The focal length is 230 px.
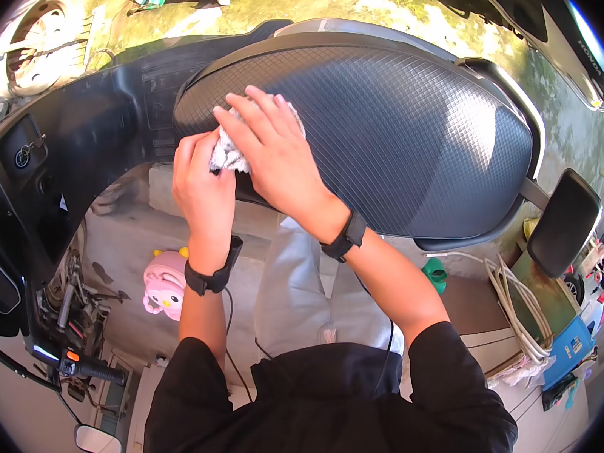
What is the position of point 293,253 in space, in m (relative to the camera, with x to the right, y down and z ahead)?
(-0.024, 0.078, 0.659)

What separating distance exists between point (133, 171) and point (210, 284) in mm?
1107

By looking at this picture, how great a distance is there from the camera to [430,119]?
0.252m

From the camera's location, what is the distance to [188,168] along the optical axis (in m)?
0.216

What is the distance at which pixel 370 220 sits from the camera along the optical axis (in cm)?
36.9

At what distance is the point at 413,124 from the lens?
262 millimetres

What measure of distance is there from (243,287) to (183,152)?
40.50 inches

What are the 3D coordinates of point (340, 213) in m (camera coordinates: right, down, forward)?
(0.044, -0.014, 0.260)

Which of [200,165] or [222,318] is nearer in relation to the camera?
[200,165]

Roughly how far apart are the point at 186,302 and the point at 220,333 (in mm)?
66

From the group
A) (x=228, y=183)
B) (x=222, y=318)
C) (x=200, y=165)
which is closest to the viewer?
(x=200, y=165)

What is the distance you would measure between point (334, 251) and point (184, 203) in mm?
176

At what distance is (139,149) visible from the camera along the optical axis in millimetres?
646

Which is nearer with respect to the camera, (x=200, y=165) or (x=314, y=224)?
(x=200, y=165)

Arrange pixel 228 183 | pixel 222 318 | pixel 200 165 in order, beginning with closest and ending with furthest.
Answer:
pixel 200 165
pixel 228 183
pixel 222 318

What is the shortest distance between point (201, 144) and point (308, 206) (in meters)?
0.136

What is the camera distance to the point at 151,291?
2.980ft

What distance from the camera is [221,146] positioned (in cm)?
22.8

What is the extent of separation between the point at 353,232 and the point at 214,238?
0.506 ft

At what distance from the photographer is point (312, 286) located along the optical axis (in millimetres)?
582

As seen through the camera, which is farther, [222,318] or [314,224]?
[222,318]

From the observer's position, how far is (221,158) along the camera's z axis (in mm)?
230

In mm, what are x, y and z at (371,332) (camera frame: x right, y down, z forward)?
(156, 233, 459)
